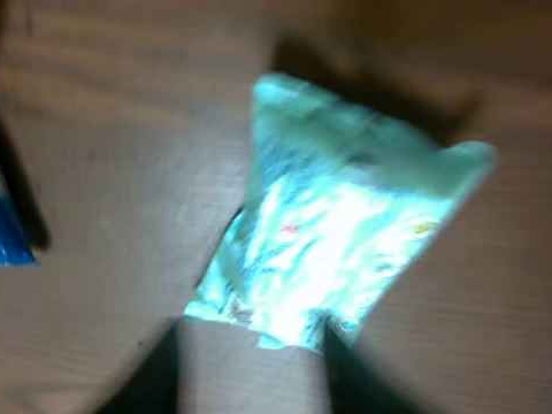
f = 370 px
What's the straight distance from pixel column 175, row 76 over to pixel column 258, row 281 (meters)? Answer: Close to 0.087 meters.
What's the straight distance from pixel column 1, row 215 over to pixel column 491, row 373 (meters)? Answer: Close to 0.255 meters.
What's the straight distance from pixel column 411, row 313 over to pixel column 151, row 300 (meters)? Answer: Close to 0.137 meters.
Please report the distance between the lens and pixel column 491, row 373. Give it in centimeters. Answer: It's 20.1 centimeters away.
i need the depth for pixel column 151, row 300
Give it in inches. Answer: I'd say 8.0 inches.
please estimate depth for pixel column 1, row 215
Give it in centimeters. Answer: Its depth is about 16.3 centimeters.
